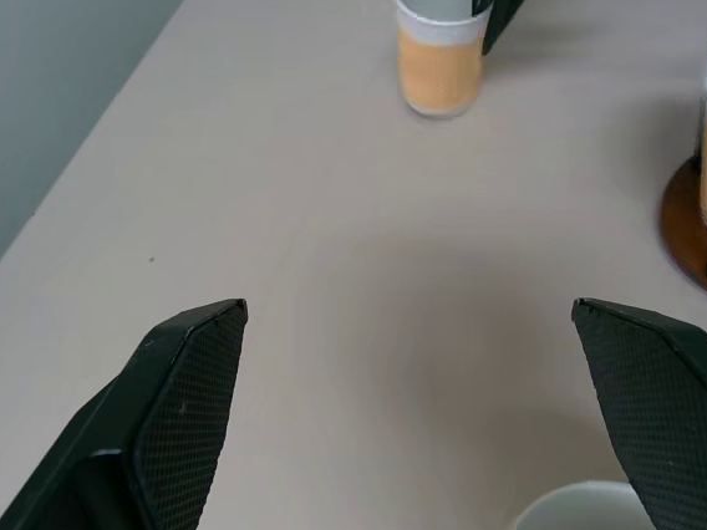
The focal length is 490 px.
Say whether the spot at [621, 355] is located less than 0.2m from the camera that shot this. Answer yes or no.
yes
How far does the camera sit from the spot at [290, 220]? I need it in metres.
0.396m
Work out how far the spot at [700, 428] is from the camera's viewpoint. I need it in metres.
0.065m
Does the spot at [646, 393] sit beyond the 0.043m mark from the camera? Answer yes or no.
yes
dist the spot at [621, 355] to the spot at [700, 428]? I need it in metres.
0.022m
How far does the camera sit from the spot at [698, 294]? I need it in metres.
0.246m
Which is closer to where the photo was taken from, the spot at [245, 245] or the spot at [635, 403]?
the spot at [635, 403]
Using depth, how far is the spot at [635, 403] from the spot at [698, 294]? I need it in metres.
0.209m
